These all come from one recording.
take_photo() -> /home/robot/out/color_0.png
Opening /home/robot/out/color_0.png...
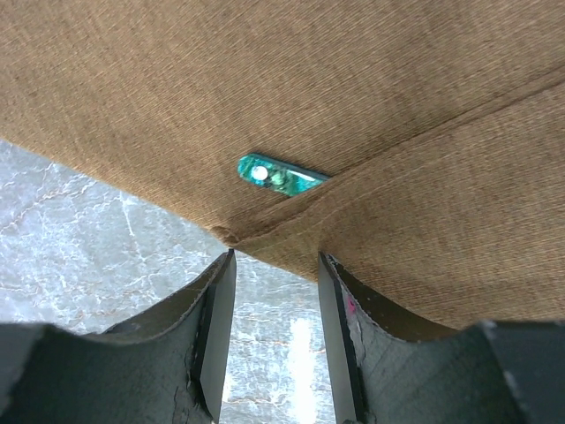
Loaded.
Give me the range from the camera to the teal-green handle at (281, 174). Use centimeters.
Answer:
15.0 centimeters
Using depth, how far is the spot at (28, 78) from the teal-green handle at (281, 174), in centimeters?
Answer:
14.0 centimeters
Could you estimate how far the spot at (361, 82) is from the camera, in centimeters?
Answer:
13.2 centimeters
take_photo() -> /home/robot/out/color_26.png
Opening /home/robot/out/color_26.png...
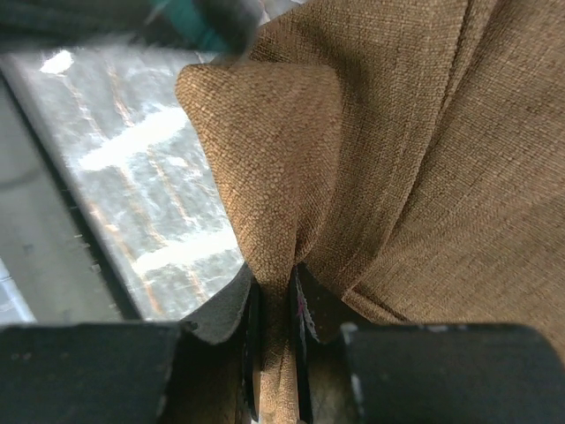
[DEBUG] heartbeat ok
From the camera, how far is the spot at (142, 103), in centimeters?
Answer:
17.4 centimeters
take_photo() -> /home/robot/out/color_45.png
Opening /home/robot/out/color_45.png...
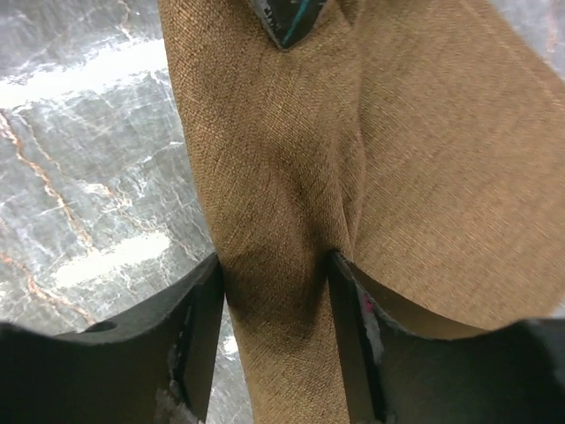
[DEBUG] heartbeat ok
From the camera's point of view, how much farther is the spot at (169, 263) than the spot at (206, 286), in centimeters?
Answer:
4.2 centimeters
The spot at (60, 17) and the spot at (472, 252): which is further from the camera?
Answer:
the spot at (472, 252)
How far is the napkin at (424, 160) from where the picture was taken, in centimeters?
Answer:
15.8 centimeters
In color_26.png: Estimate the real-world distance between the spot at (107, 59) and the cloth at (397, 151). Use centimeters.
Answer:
15.1 centimeters
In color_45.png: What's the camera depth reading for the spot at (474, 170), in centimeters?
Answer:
16.3 centimeters
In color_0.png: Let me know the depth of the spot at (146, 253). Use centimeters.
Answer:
20.9 centimeters
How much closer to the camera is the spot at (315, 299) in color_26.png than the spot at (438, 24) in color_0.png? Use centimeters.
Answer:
2.3 centimeters
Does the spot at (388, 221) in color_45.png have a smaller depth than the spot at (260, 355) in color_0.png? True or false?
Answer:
true
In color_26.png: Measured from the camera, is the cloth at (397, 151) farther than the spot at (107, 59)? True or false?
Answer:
false
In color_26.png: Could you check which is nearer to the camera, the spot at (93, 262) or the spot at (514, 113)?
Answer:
the spot at (514, 113)
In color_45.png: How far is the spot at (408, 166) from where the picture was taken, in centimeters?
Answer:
15.7 centimeters
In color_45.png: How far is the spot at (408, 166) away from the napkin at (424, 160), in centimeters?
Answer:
0.8 centimeters
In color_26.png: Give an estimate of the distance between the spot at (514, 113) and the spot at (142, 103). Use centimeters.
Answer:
16.1 centimeters
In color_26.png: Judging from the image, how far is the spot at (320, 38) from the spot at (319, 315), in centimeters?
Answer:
9.7 centimeters
